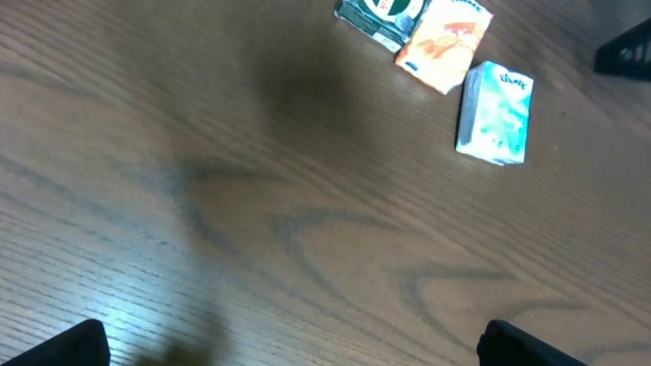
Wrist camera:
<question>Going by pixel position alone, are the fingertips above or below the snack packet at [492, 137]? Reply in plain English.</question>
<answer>In the picture, the fingertips are below the snack packet at [492, 137].</answer>
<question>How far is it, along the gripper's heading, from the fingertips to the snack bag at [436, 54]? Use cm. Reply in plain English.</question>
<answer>Along where the gripper points, the separation between its tips and the snack bag at [436, 54] is 24.8 cm.</answer>
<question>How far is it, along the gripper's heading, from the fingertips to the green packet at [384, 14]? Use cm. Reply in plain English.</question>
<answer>Along where the gripper points, the separation between its tips and the green packet at [384, 14] is 25.6 cm.</answer>
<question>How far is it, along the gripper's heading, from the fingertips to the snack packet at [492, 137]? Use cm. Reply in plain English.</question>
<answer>Along where the gripper points, the separation between its tips and the snack packet at [492, 137] is 23.0 cm.</answer>
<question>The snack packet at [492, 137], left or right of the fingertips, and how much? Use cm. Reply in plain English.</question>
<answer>Centering the tool tip on the snack packet at [492, 137] calls for a sideways translation of 16.2 cm right.</answer>
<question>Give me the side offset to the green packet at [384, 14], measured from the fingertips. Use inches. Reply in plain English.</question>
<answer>Lining my fingers up with the green packet at [384, 14] takes a sideways move of 2.8 in right.</answer>
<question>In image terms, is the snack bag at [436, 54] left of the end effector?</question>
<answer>No.</answer>
